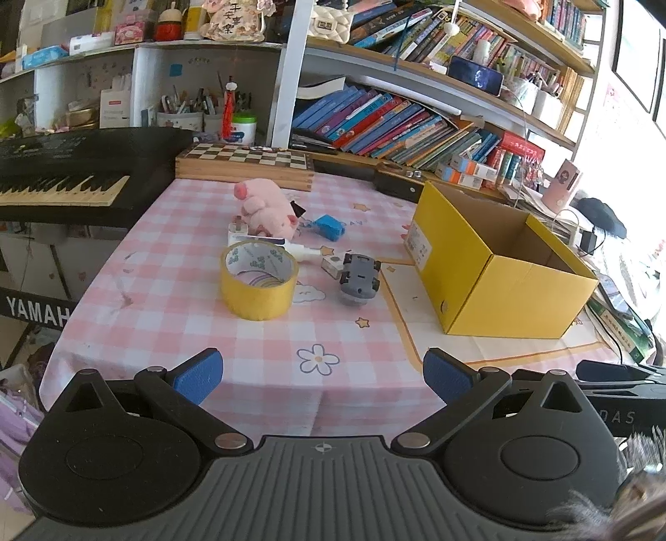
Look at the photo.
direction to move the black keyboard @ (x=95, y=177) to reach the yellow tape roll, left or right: right
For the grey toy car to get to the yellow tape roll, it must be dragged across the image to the left.
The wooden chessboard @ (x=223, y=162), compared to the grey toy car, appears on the left side in the image.
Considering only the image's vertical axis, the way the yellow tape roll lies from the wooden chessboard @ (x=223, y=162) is down.
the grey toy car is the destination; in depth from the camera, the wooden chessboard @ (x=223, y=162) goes closer
